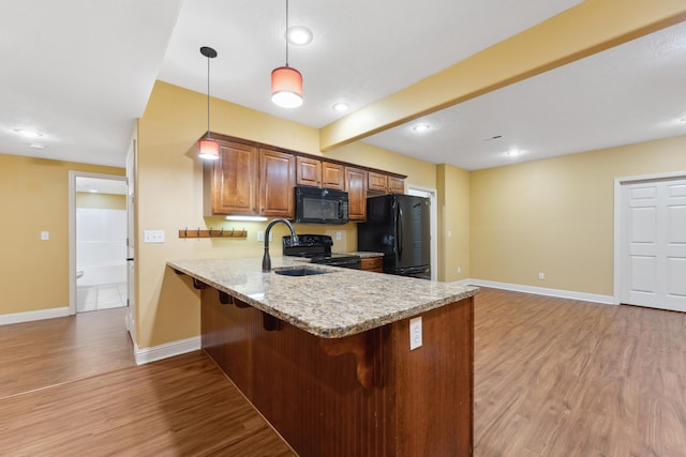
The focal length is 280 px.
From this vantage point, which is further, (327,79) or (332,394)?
(327,79)

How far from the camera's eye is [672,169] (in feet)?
13.4

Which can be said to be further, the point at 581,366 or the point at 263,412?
the point at 581,366

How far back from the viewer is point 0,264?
12.0 feet

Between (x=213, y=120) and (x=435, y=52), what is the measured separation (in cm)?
219

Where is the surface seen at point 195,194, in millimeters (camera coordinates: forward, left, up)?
(2826, 1467, 341)

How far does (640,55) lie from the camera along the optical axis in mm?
2234

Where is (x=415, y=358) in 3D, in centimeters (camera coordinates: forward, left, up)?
(107, -27, -49)

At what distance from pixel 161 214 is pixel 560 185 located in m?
6.09

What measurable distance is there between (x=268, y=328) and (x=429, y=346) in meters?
0.86

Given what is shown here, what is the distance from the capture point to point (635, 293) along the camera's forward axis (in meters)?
4.43

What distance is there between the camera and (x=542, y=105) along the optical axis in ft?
10.2

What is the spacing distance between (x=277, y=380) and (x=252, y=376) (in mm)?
385

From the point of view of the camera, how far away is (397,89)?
2789mm

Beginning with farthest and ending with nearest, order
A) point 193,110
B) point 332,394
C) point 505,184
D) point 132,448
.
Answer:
point 505,184 → point 193,110 → point 132,448 → point 332,394

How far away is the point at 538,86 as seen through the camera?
271 cm

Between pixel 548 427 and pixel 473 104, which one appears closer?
pixel 548 427

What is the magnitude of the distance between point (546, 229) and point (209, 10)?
5884 mm

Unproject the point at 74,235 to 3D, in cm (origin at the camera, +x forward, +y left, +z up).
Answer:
(409, 387, -11)

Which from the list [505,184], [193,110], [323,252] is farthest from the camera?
[505,184]

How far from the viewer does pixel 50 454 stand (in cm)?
154

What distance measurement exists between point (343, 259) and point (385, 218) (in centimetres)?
103

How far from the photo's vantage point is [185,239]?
9.09 feet
